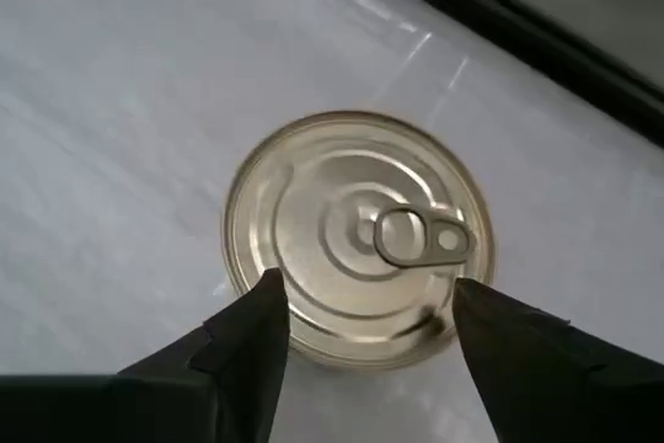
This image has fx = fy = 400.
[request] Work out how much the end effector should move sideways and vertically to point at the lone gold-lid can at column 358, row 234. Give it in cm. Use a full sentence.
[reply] To center the lone gold-lid can at column 358, row 234 on the tool axis, the gripper moves 0.4 centimeters to the left and 0.7 centimeters up.
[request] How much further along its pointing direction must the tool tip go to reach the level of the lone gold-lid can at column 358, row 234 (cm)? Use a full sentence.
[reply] Along the tool axis, the lone gold-lid can at column 358, row 234 sits beyond the tool tip by 2.4 centimeters.
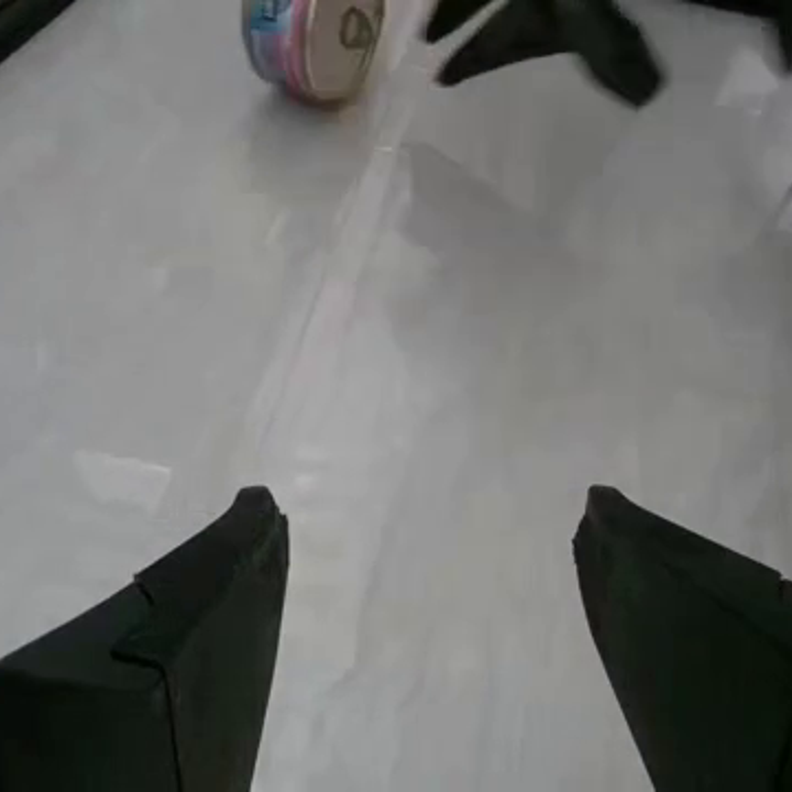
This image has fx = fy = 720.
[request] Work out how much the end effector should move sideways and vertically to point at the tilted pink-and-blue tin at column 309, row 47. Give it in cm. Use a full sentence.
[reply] To center the tilted pink-and-blue tin on the tool axis, the gripper moves 4.0 centimeters to the left and 10.4 centimeters up.
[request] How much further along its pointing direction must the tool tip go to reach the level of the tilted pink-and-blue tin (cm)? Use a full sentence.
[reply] Along the tool axis, the tilted pink-and-blue tin sits beyond the tool tip by 31.5 centimeters.
